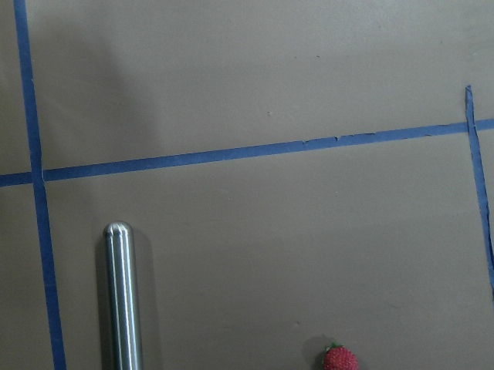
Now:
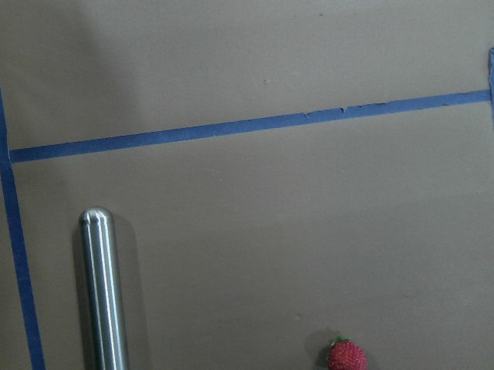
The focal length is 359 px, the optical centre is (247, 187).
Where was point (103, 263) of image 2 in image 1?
[123, 271]
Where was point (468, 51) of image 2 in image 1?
[447, 88]
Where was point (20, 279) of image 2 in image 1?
[47, 285]
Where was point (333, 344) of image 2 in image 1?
[327, 349]
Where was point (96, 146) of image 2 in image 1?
[119, 168]
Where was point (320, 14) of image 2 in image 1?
[317, 56]
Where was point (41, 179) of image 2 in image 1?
[70, 196]
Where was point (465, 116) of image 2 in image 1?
[446, 145]
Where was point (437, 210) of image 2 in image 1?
[421, 229]
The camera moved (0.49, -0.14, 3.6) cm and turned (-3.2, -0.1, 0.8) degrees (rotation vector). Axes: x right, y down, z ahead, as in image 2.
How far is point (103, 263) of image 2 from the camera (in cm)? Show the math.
Match in image 1: (123, 271)
Lens distortion: small
Corrected for the turn = (123, 271) rotated by (3.2, 0.1, -0.8) degrees = (126, 252)
Shift in x = 126 - 103 = 23 px
Pixels from centre = 126 - 247 = -121 px
Depth = (focal length * move right - pixels from centre * move ahead) / shift = (359 * 0.49 - (-121) * 3.6) / 23 = (175.91 - (-435.6)) / 23 = 611.51 / 23 = 26.6 cm
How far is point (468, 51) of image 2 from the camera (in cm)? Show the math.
Match in image 1: (447, 88)
Lens distortion: small
Corrected for the turn = (447, 88) rotated by (3.2, 0.1, -0.8) degrees = (450, 63)
Shift in x = 450 - 468 = -18 px
Pixels from centre = 450 - 247 = 203 px
Depth = (focal length * move right - pixels from centre * move ahead) / shift = (359 * 0.49 - 203 * 3.6) / (-18) = (175.91 - 730.8) / (-18) = -554.89 / (-18) = 30.8 cm
